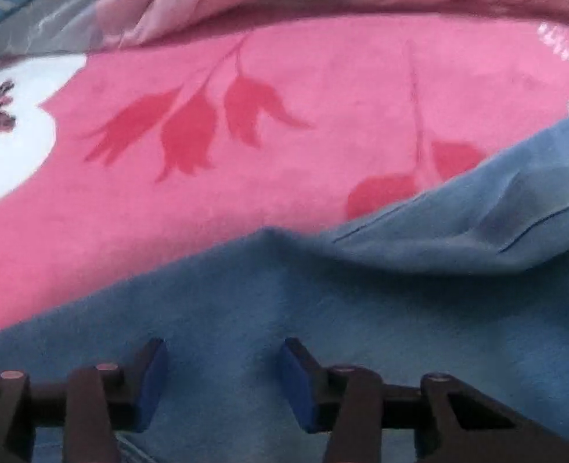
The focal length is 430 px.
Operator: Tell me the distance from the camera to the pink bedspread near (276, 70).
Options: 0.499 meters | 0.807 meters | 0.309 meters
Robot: 0.309 meters
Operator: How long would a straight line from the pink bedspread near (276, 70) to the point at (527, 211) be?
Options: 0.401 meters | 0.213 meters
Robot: 0.213 meters
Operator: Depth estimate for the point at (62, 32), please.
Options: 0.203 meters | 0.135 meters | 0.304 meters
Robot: 0.304 meters
